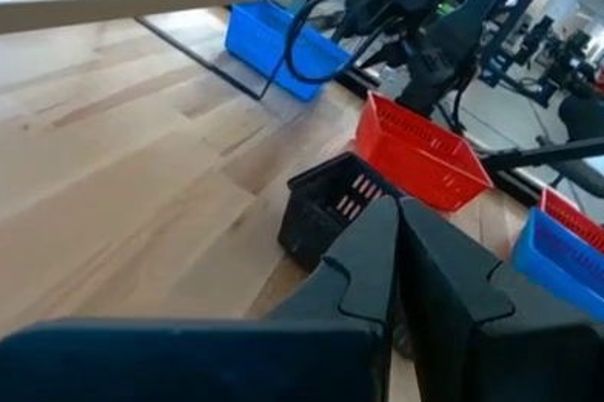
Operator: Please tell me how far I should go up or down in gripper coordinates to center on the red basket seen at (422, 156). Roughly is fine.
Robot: Go 0.15m down.
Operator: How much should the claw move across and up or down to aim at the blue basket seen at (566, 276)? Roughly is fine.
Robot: Just 0.19m to the right and 0.23m down.
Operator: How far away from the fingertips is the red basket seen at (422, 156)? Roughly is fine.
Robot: Looks like 0.44m.
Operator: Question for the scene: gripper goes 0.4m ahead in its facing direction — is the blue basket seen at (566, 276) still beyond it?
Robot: No.
